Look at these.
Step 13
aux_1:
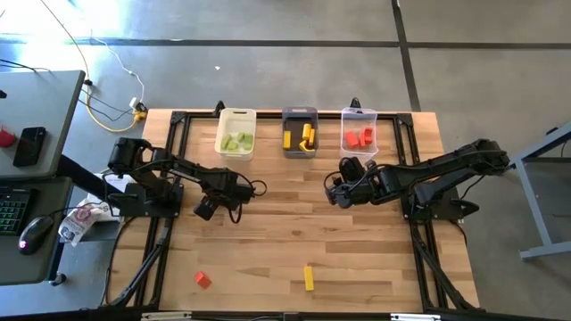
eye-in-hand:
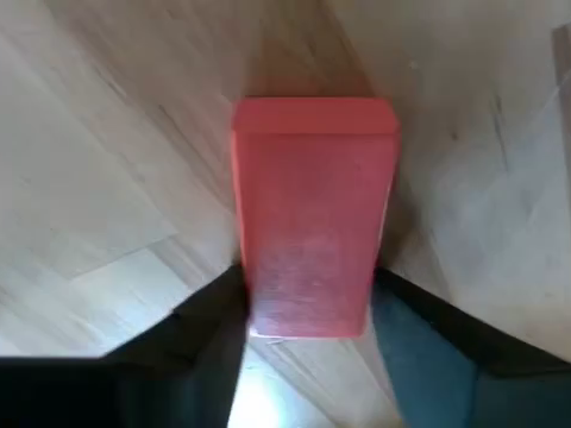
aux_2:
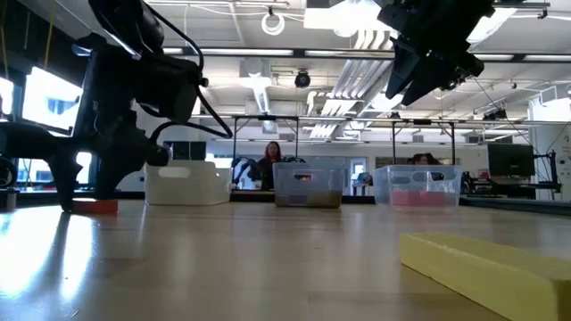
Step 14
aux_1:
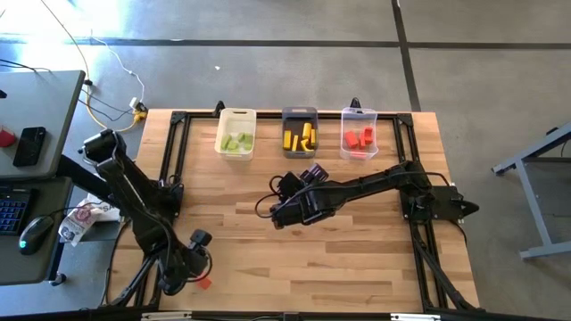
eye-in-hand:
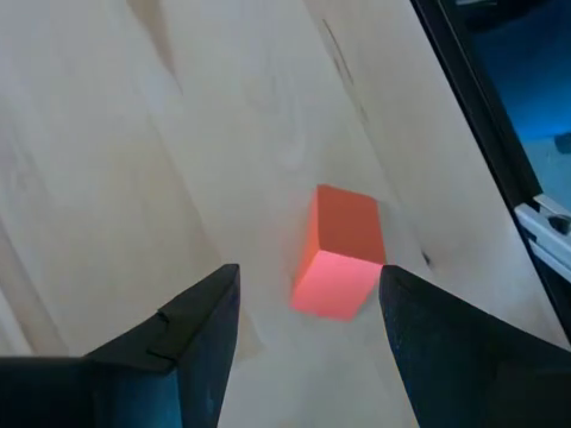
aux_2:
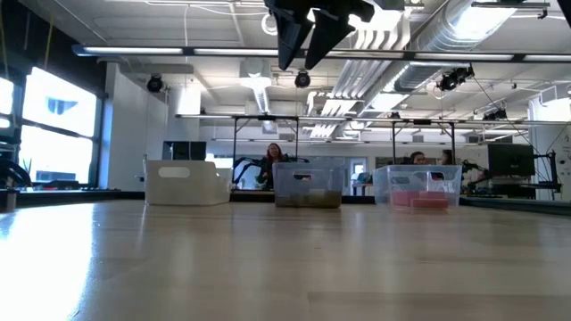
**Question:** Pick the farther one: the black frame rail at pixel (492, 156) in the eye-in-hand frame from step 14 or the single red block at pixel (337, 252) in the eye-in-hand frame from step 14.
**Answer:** the black frame rail

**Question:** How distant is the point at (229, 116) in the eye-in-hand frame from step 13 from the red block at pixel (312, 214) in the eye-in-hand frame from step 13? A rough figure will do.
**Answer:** 26 mm

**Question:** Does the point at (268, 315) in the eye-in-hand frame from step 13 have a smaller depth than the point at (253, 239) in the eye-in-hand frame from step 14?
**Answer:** yes

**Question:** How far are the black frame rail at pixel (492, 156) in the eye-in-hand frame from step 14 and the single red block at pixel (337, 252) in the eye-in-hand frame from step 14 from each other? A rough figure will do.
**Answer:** 105 mm

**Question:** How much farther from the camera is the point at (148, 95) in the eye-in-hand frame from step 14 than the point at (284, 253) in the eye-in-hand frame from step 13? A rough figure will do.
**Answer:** 91 mm

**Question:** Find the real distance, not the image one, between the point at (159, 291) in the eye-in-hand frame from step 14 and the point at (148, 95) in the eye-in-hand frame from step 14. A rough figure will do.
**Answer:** 89 mm

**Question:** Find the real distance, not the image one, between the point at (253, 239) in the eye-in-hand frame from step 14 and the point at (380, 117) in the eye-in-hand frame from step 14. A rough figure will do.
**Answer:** 86 mm

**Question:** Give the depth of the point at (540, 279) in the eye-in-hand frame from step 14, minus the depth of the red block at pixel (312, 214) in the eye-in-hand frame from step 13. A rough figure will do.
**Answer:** 122 mm

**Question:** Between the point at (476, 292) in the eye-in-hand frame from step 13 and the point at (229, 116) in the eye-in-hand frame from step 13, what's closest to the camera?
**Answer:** the point at (229, 116) in the eye-in-hand frame from step 13

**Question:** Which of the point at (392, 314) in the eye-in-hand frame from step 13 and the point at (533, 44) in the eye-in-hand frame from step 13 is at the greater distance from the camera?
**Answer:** the point at (392, 314) in the eye-in-hand frame from step 13

